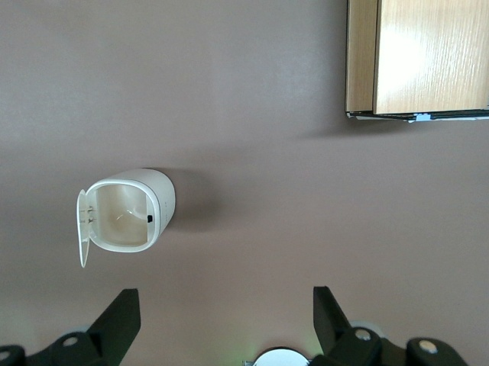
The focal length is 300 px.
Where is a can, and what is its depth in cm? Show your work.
Location: (152, 200)
Edges: (114, 176), (134, 252)
Size in pixels = sqrt((134 - 114)^2 + (252 - 176)^2) = 79 px
Physical size: about 13.5 cm
Depth = focal length * physical size / size in pixels = 300 * 13.5 / 79 = 51.3 cm
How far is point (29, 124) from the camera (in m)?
0.602
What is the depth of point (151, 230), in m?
0.499
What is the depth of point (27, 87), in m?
0.584
